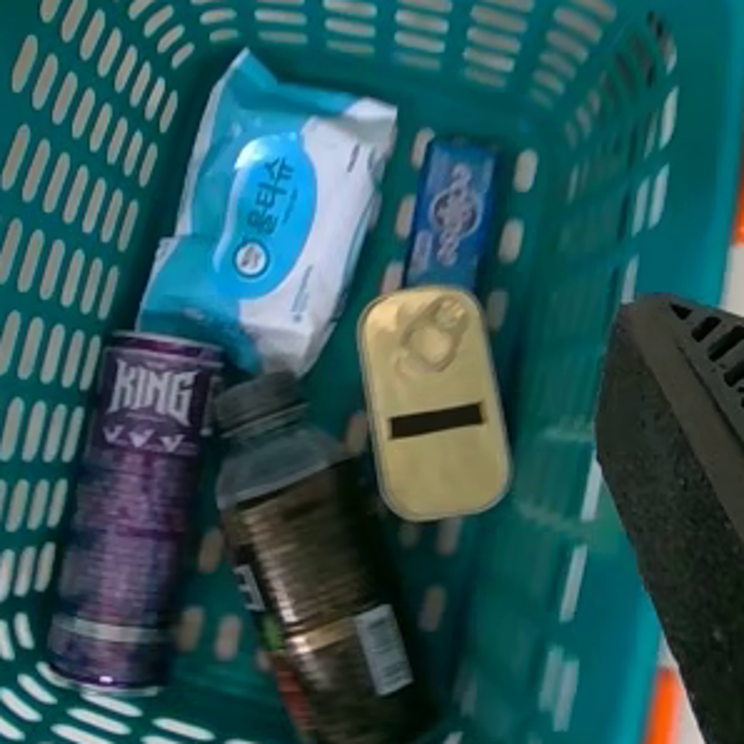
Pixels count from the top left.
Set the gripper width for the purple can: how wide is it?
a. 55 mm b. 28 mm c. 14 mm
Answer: a
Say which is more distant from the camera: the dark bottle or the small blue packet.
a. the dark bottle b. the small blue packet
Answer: b
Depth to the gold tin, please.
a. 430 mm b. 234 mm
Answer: a
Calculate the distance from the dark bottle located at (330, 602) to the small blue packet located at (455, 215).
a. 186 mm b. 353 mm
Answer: a
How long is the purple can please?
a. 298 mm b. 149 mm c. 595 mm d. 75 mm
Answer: b
